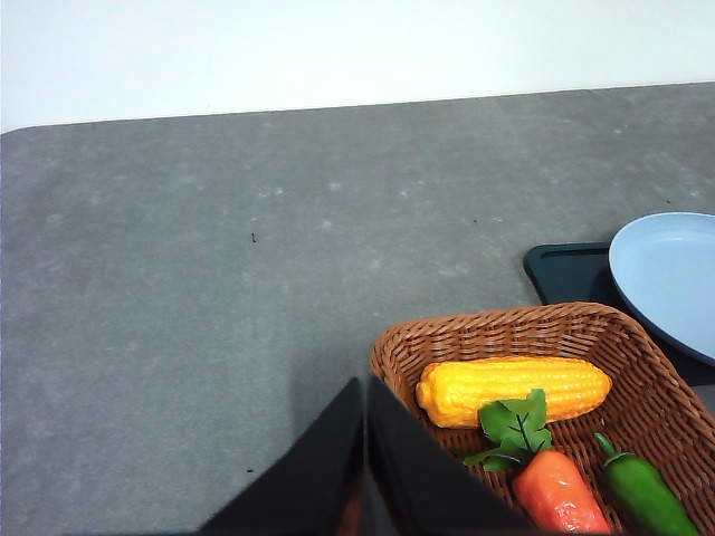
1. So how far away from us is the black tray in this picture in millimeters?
499 mm.
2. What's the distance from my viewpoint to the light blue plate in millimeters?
504 mm.
